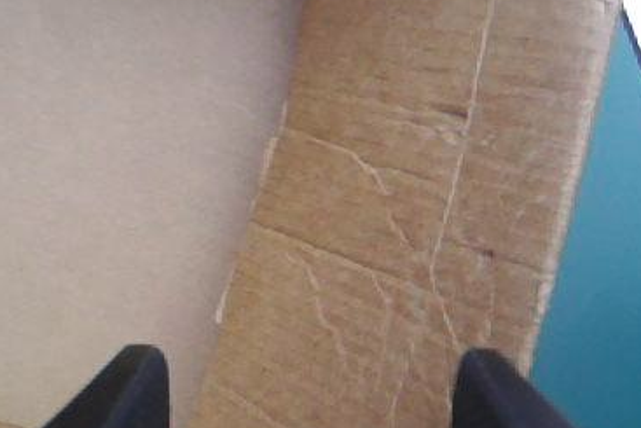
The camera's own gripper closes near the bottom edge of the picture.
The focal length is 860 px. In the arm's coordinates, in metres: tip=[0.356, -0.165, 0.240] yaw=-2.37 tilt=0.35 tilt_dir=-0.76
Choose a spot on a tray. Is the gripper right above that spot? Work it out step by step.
Tray: at (7, 119)
Where the gripper would land: (309, 272)
Error right in the image ≈ -0.102 m
Error up in the image ≈ 0.050 m
Image right, in the arm's axes = (cos(yaw), sin(yaw)) = (cos(-2.37), sin(-2.37)) = (-0.717, -0.697)
Image up, in the arm's axes = (-sin(yaw), cos(yaw)) = (0.697, -0.717)
Move = error right * image right + error up * image up = -0.102 * (-0.717, -0.697) + 0.050 * (0.697, -0.717) = (0.108, 0.035) m
New position = tip + move = (0.356, -0.165) + (0.108, 0.035) = (0.464, -0.130) m
Distance to move = sqrt(0.108^2 + 0.035^2) = 0.114 m
Lined up (within 0.02 m)? 0.114 >= 0.02, so no
